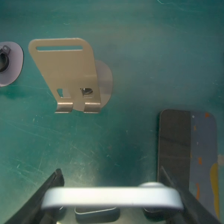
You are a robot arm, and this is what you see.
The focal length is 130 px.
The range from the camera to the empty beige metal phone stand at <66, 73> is 12.2cm.
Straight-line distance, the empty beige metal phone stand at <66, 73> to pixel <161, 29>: 17.9cm.
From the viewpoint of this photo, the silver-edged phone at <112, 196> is 6.1cm away.
